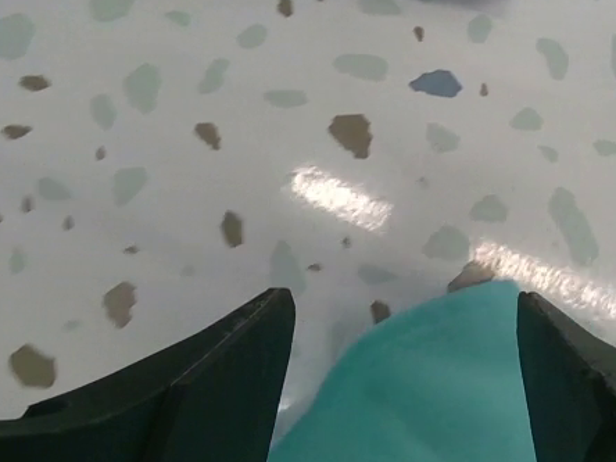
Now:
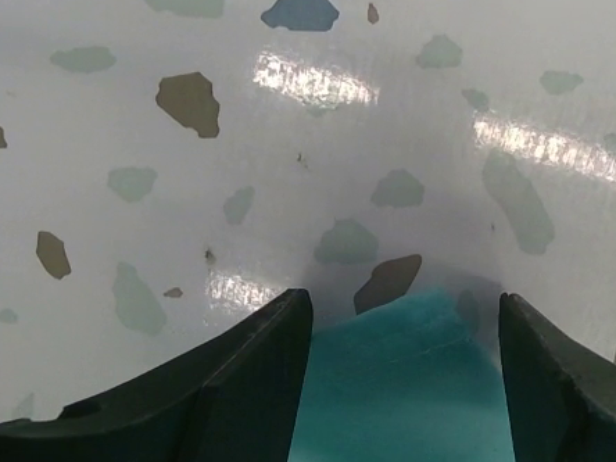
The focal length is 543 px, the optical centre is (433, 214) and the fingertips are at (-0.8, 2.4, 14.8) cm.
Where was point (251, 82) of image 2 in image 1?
[396, 125]
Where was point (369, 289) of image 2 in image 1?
[459, 280]
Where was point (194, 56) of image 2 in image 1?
[361, 103]
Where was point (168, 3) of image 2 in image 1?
[349, 68]
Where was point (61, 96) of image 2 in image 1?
[265, 120]
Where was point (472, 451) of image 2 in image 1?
[520, 418]
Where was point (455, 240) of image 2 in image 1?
[526, 251]
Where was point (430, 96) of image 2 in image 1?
[517, 148]
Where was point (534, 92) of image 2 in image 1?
[590, 152]
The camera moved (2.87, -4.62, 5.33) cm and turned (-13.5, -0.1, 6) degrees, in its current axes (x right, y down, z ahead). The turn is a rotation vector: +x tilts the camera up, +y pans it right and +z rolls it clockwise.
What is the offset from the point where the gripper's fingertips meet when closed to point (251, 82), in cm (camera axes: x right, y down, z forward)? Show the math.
In image 1: (396, 125)
Lens distortion: small
Corrected for the turn = (396, 125) rotated by (13.5, 0.1, -6) degrees = (378, -9)
Shift in x = 378 - 251 = 127 px
Pixels from centre = 378 - 433 = -55 px
Depth = (focal length * move right - pixels from centre * move ahead) / shift = (543 * 2.87 - (-55) * 5.33) / 127 = (1558.41 - (-293.15)) / 127 = 1851.56 / 127 = 14.6 cm
Right of the camera = (x - centre x) * depth / focal length = (251 - 433) * 14.6 / 543 = -4.9 cm
Down from the camera = (y - centre y) * depth / focal length = (82 - 214) * 14.6 / 543 = -3.5 cm
Offset = (right, down, depth) - fingertips = (-4.9, -3.5, 14.6) - (-0.8, 2.4, 14.8) = (-4.1, -5.9, -0.2) cm
If I closed now, would that point be between the fingertips? no
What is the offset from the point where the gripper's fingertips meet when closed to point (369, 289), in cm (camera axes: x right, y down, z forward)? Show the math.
In image 1: (459, 280)
Lens distortion: small
Corrected for the turn = (459, 280) rotated by (13.5, 0.1, -6) degrees = (460, 149)
Shift in y = 149 - 289 = -140 px
Pixels from centre = 149 - 214 = -65 px
Depth = (focal length * move down - pixels from centre * move ahead) / shift = (543 * (-4.62) - (-65) * 5.33) / (-140) = (-2508.66 - (-346.45)) / (-140) = -2162.21 / (-140) = 15.4 cm
Right of the camera = (x - centre x) * depth / focal length = (369 - 433) * 15.4 / 543 = -1.8 cm
Down from the camera = (y - centre y) * depth / focal length = (289 - 214) * 15.4 / 543 = 2.1 cm
Offset = (right, down, depth) - fingertips = (-1.8, 2.1, 15.4) - (-0.8, 2.4, 14.8) = (-1.0, -0.3, 0.6) cm
If I closed now, would that point be between the fingertips? maybe
